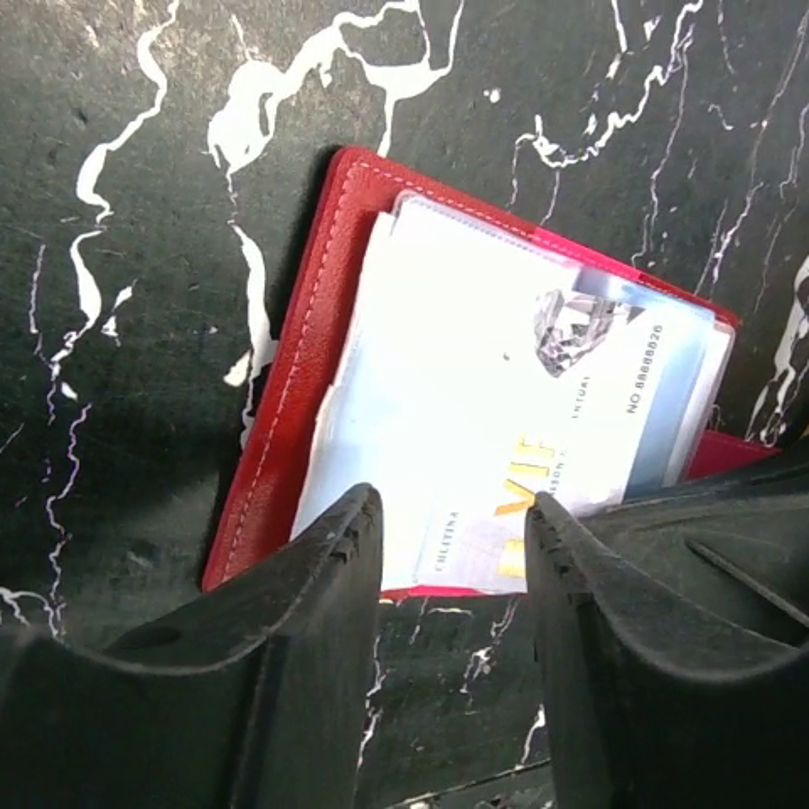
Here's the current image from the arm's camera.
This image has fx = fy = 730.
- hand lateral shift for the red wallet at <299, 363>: left by 3 cm
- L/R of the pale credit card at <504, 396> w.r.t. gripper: right
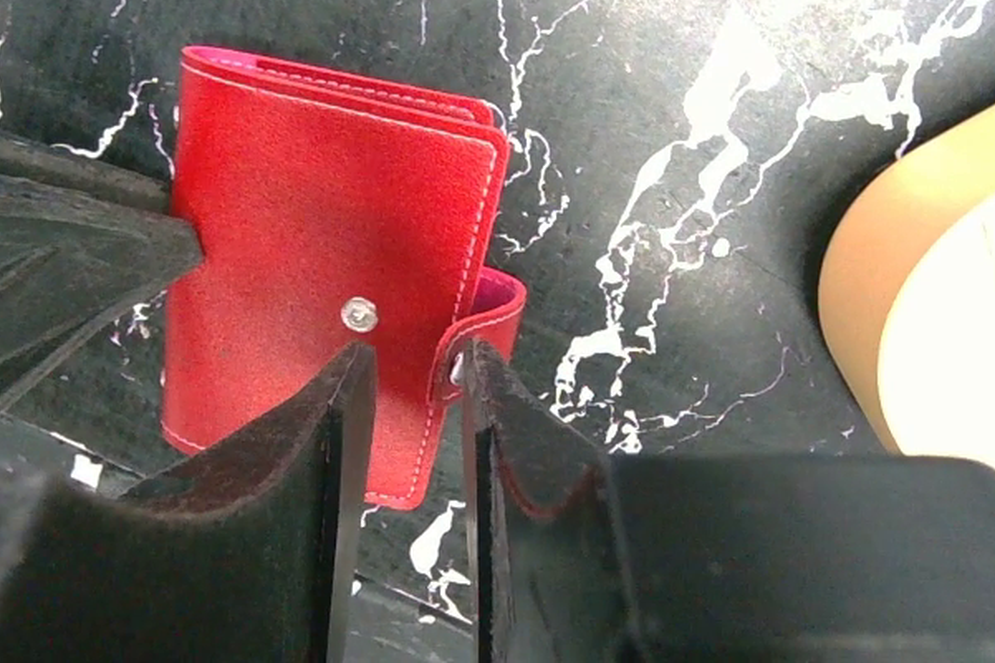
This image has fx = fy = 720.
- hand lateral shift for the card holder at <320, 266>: left by 2 cm
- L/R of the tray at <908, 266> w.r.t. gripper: right
